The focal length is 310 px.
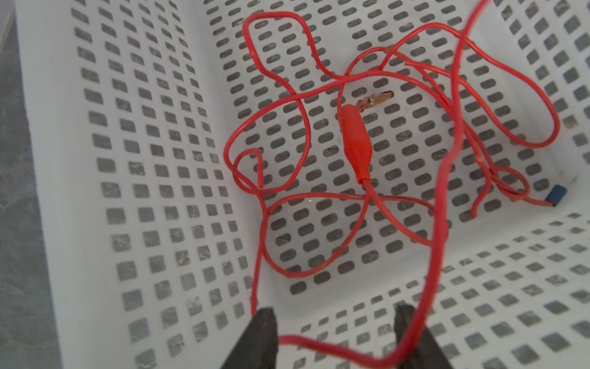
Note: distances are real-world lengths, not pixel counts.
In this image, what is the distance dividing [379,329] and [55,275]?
0.429ft

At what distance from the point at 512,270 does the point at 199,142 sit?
0.18 metres

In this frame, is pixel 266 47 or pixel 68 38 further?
pixel 266 47

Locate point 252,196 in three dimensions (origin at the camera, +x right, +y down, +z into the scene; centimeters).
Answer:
(-2.6, 0.6, 21.3)

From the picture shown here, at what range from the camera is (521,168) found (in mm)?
178

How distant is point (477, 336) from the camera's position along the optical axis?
112 mm

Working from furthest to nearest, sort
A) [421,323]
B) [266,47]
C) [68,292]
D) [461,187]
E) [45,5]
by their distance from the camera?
[266,47] > [461,187] > [45,5] > [68,292] > [421,323]

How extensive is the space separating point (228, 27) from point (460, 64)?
169 mm

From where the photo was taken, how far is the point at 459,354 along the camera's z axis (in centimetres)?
10.8

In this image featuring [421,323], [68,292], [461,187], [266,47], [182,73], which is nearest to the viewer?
[421,323]

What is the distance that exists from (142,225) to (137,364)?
0.158 ft

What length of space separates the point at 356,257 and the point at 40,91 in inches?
6.68

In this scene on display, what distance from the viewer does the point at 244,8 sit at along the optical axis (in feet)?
0.77

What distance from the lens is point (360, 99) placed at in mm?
203

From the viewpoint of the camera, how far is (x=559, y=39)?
0.15 metres

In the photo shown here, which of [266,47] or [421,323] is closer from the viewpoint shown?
[421,323]

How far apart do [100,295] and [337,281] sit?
120 millimetres

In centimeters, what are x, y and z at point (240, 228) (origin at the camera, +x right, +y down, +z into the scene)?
(-3.2, 2.4, 20.2)

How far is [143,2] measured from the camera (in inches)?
7.81

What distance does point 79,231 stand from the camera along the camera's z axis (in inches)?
4.88

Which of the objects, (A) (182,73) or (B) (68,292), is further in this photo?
(A) (182,73)

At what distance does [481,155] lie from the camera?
0.597ft

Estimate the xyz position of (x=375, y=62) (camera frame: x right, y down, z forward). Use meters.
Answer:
(0.056, -0.079, 0.205)
